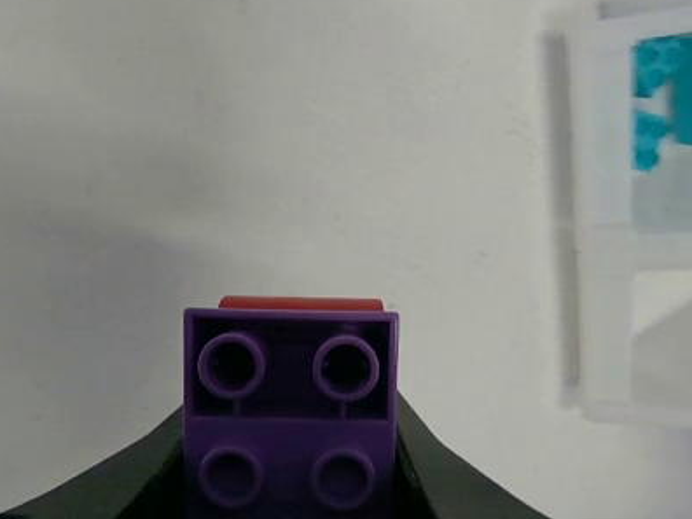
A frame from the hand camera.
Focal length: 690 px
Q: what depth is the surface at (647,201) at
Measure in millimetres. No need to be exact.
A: 399 millimeters
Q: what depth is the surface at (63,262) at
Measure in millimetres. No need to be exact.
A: 247 millimeters
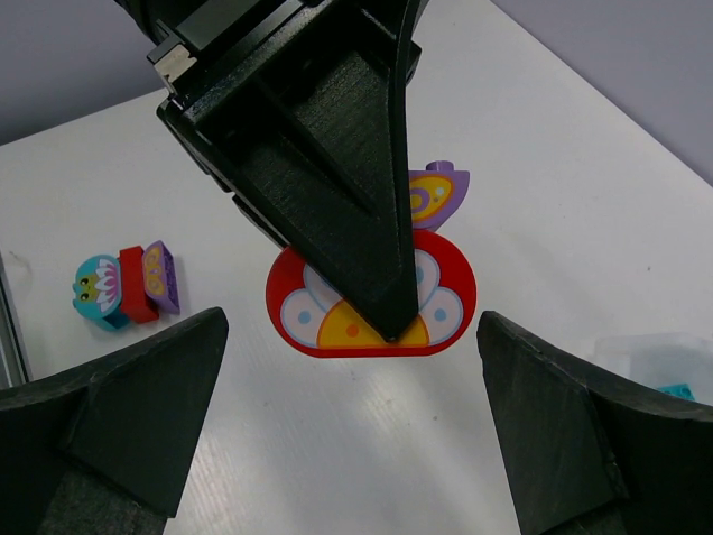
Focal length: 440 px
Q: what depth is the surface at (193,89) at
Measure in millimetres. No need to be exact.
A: 113 millimeters
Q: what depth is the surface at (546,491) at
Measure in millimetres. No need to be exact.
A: 92 millimeters
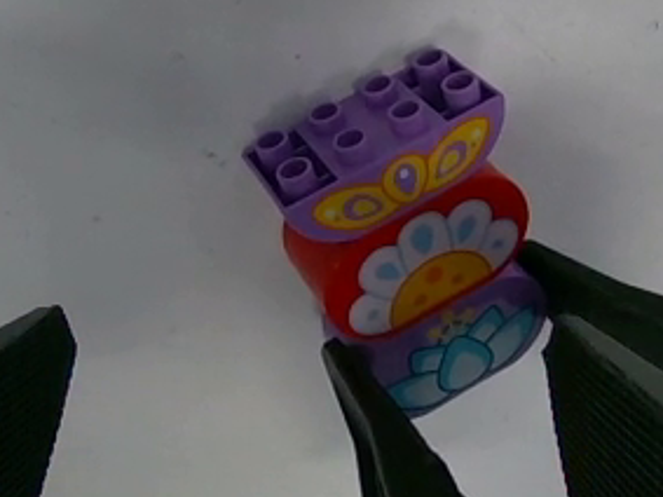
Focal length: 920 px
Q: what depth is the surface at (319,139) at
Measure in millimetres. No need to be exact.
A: 234 millimeters
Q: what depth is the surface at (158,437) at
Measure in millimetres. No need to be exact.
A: 292 millimeters
